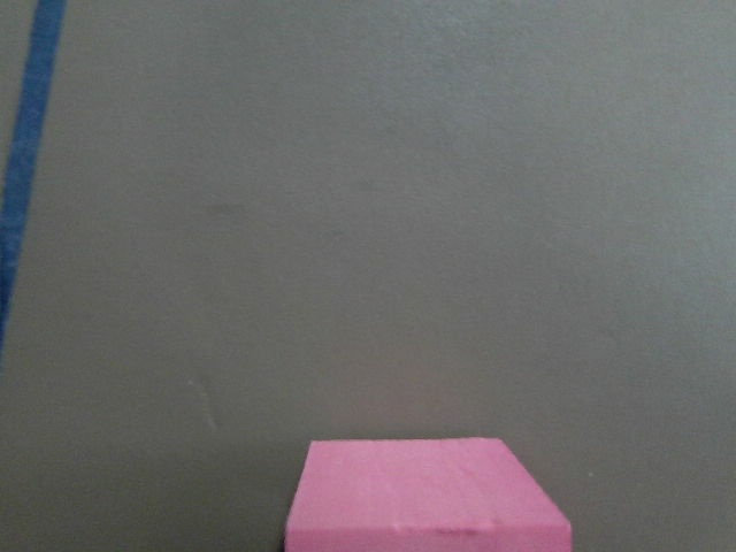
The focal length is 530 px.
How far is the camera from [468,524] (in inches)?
4.50

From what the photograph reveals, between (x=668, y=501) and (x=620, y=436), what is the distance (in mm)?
28

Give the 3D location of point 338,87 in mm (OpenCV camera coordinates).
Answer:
(-10, -63, 181)

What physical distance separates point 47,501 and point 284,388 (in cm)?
8.8

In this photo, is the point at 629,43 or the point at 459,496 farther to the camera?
the point at 629,43

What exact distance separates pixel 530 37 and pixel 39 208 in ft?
0.580

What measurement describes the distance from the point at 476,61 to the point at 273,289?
104mm

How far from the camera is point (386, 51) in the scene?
181 mm

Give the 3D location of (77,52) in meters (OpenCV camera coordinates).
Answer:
(-0.099, -0.075, 0.180)

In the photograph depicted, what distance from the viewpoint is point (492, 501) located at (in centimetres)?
12.6

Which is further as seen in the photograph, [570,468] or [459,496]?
[570,468]

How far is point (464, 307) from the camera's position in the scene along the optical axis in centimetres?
18.0

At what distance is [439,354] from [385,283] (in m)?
0.030

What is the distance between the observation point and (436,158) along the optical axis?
181mm

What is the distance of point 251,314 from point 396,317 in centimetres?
4.9

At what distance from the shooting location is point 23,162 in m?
0.179

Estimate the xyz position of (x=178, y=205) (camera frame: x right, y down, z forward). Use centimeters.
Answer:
(-6.4, -2.3, 18.0)

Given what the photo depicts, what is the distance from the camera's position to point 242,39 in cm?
18.1

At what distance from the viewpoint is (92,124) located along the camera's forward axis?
18.0 cm

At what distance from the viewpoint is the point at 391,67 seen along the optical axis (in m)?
0.181
